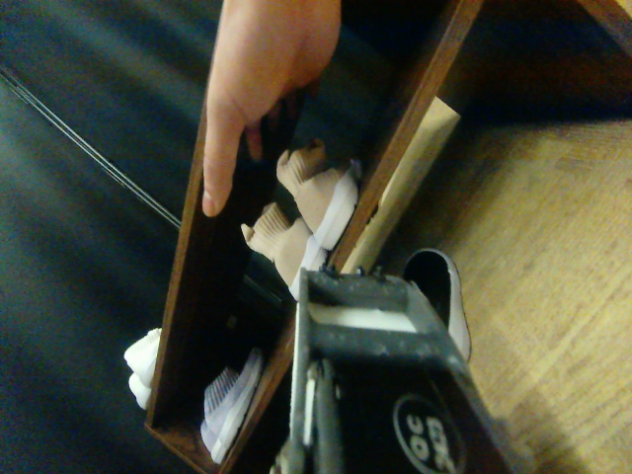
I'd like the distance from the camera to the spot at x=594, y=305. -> 13.6 cm
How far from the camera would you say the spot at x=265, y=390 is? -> 27.4 cm
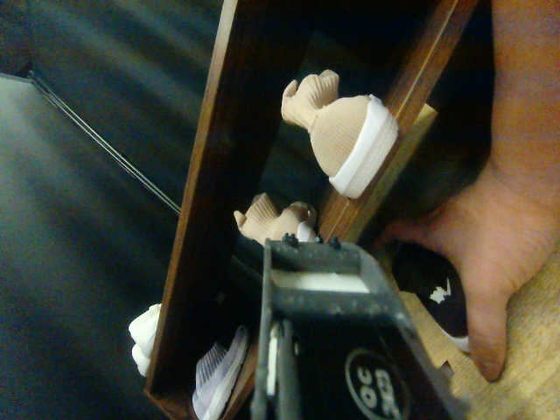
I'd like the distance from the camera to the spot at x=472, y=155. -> 25.1 cm
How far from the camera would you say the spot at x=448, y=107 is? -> 34.4 cm
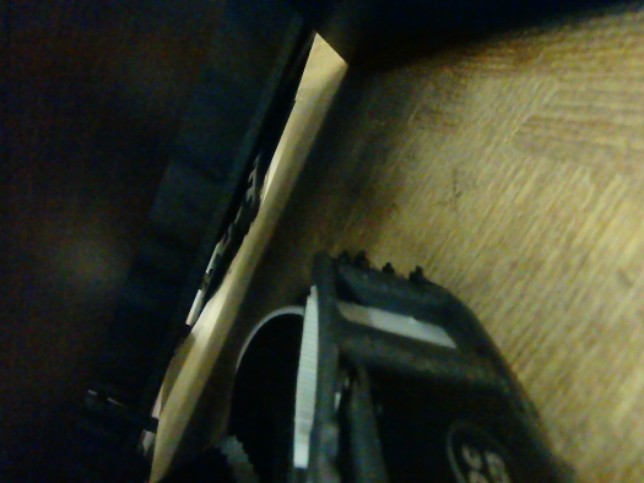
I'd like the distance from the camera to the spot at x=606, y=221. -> 6.3 cm
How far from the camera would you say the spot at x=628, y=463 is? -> 5.2 cm
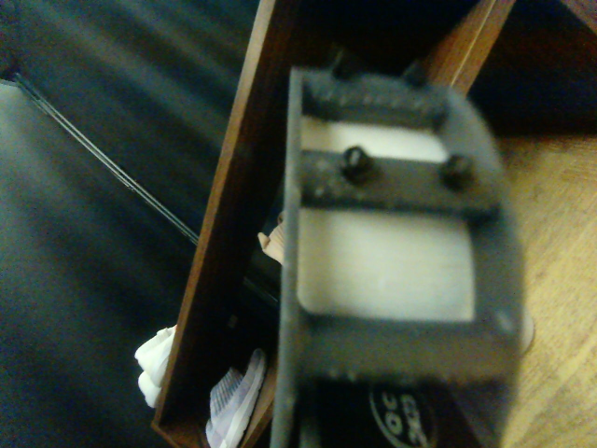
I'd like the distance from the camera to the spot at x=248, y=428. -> 27.7 cm
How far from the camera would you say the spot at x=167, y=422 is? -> 32.8 cm
